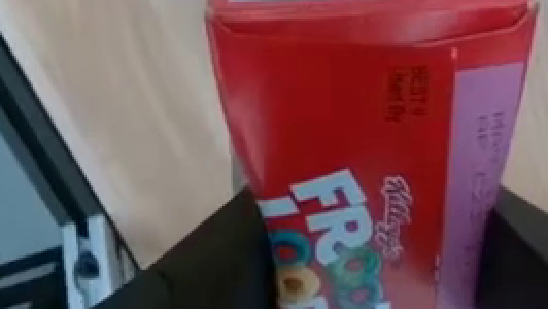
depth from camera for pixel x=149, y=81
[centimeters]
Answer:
Approximately 23.9 cm
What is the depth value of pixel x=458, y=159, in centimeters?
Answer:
Approximately 8.8 cm
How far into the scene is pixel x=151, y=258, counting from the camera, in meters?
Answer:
Approximately 0.278 m
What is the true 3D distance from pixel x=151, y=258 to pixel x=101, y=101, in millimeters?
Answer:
Approximately 71 mm
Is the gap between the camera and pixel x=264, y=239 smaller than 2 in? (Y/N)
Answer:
N
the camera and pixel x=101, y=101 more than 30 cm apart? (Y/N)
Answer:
N
